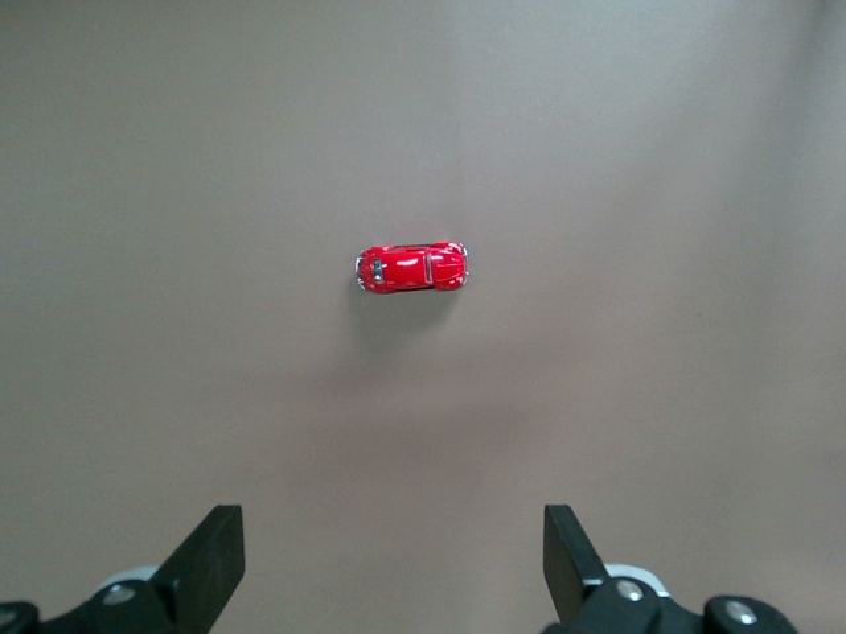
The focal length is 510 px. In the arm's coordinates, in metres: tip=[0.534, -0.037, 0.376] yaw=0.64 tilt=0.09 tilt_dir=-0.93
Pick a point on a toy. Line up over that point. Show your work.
Toy: at (406, 267)
Where the gripper would land: (417, 318)
Offset right in the picture ≈ -0.008 m
Offset up in the picture ≈ 0.057 m
Picture right, in the arm's axes = (cos(yaw), sin(yaw)) = (cos(0.64), sin(0.64)) = (0.802, 0.597)
Picture up, in the arm's axes = (-sin(yaw), cos(yaw)) = (-0.597, 0.802)
Move = offset right * picture right + offset up * picture up = -0.008 * (0.802, 0.597) + 0.057 * (-0.597, 0.802) = (-0.040, 0.041) m
New position = tip + move = (0.534, -0.037) + (-0.040, 0.041) = (0.494, 0.004) m
Length of the move = sqrt((-0.040)^2 + 0.041^2) = 0.057 m
Lined up to begin with (within 0.02 m)? 0.057 >= 0.02, so no
